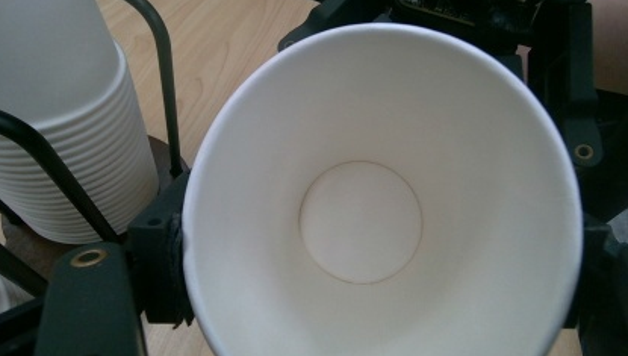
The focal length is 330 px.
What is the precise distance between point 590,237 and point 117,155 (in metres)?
0.178

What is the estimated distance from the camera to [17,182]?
140 mm

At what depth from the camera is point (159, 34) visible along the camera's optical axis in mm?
148

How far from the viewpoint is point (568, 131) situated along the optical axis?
11.0cm

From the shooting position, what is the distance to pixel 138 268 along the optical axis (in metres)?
0.064

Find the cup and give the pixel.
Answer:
(362, 223)

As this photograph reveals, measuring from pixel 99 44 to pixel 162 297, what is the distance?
112 mm

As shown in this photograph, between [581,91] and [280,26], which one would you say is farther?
[280,26]

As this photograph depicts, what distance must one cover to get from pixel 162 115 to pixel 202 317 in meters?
0.243

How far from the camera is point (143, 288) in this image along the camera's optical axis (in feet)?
0.217

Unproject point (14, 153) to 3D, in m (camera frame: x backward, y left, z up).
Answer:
(-0.126, 0.116, 0.009)

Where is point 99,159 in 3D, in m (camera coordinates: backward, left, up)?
(-0.149, 0.098, 0.008)

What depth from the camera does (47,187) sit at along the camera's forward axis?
144 mm

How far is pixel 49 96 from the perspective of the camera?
11.7 centimetres

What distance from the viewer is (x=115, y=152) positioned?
15.6 centimetres

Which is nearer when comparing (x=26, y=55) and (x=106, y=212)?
(x=26, y=55)

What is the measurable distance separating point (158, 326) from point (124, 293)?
0.156m

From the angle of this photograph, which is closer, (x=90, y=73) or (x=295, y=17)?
(x=90, y=73)
